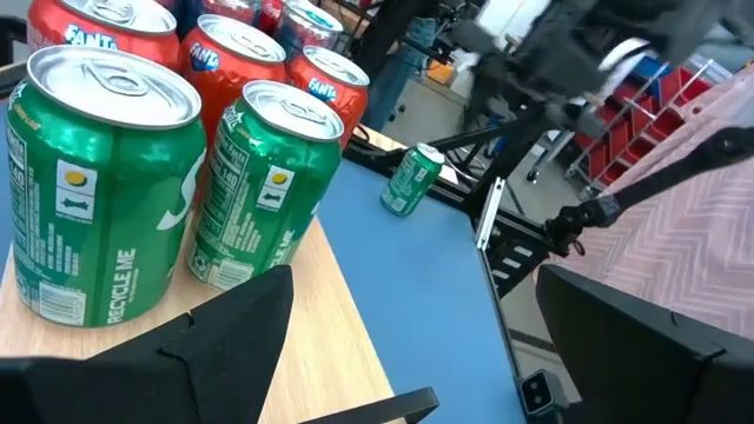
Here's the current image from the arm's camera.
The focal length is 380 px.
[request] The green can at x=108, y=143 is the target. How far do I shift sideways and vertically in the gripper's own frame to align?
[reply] left 0.108 m / up 0.034 m
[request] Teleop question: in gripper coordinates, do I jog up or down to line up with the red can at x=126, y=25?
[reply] up
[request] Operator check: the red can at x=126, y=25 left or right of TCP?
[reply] left
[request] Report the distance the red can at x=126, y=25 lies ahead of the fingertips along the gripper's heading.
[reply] 0.105 m
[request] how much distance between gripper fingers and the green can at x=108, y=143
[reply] 0.120 m
